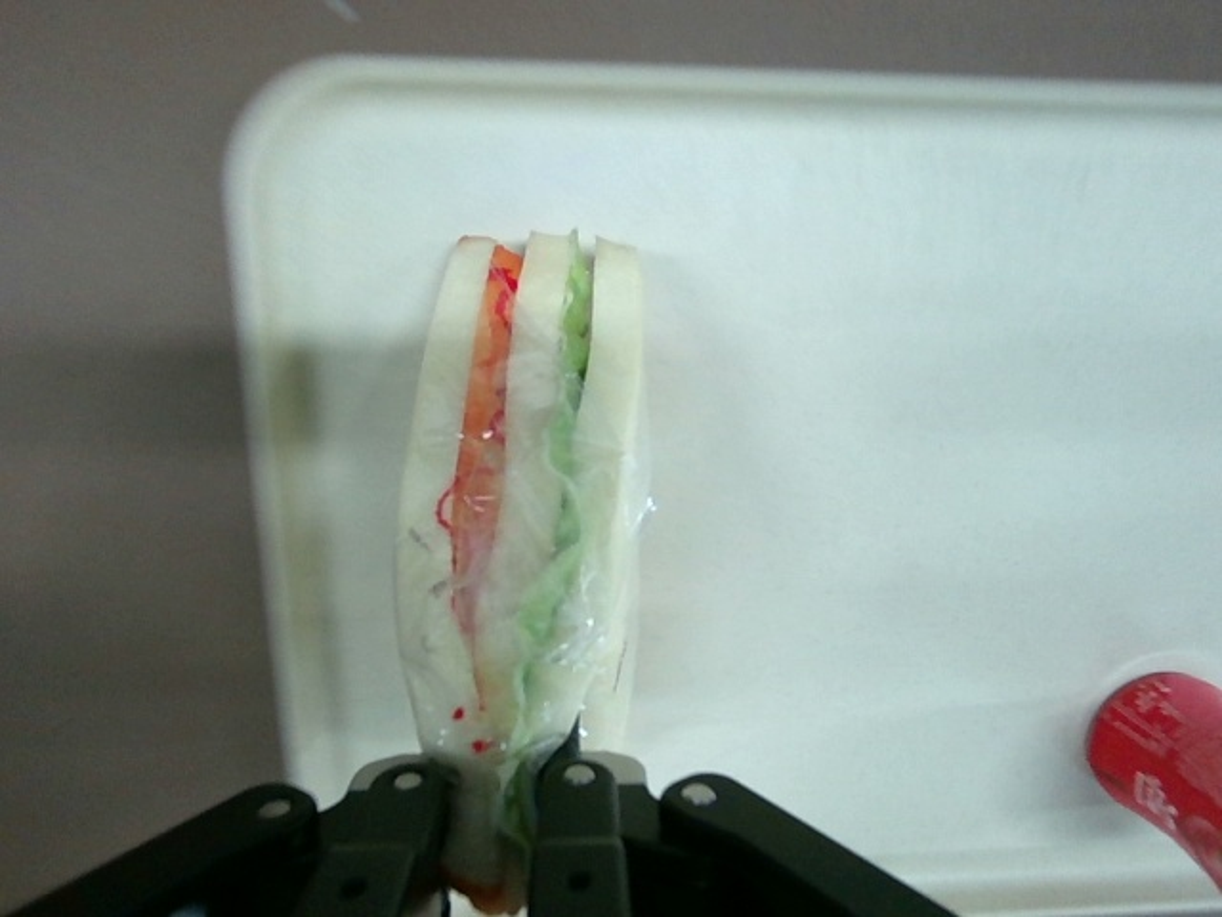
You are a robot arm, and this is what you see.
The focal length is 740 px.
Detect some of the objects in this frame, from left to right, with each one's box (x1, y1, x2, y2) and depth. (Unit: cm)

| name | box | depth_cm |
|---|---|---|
| white tray | [227, 59, 1222, 915] | 22.3 |
| red can | [1086, 672, 1222, 888] | 23.3 |

